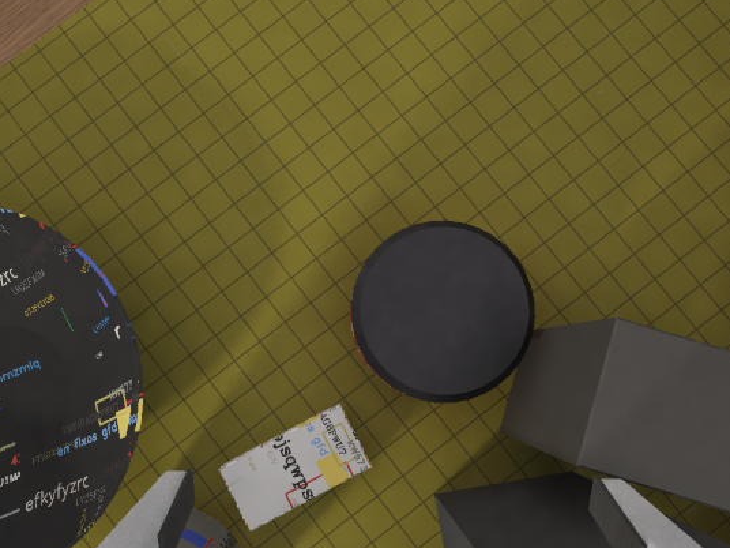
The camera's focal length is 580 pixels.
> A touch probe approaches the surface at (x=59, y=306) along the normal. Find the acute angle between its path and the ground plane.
Roughly 56°
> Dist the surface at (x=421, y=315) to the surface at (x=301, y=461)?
Roughly 91 mm
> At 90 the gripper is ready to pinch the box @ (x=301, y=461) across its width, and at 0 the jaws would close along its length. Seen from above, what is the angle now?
Roughly 28°
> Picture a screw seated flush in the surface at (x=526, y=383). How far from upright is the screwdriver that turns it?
Roughly 90°
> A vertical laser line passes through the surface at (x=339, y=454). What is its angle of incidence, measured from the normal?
Roughly 0°
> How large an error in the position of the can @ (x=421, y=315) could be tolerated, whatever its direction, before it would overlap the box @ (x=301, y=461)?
Roughly 23 mm
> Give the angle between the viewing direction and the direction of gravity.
Roughly 9°
